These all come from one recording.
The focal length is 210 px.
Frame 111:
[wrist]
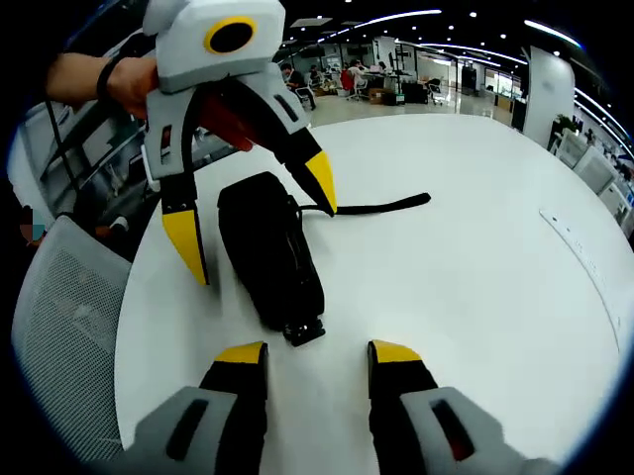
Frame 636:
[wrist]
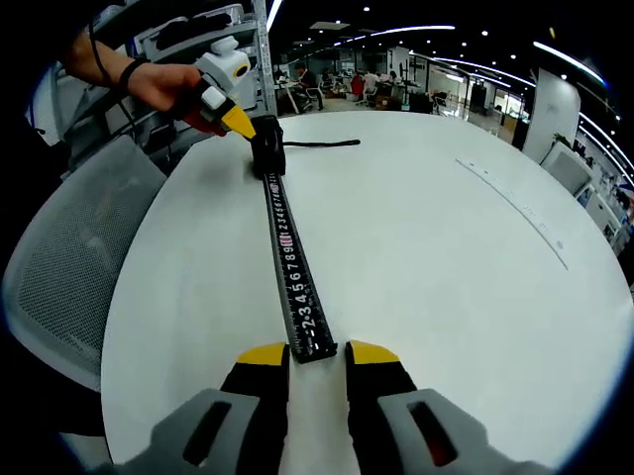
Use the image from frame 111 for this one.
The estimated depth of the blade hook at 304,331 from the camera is 5 inches.
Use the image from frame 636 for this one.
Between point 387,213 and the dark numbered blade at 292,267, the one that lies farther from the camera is point 387,213.
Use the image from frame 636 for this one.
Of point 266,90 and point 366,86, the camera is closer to point 266,90.
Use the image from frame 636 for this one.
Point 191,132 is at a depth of 37 inches.
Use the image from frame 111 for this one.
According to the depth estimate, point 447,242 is 7 inches from the camera.
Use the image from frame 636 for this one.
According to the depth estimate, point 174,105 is 8 inches from the camera.
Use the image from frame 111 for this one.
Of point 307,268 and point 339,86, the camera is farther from point 339,86.
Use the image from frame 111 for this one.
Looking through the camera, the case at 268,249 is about 4 inches away.
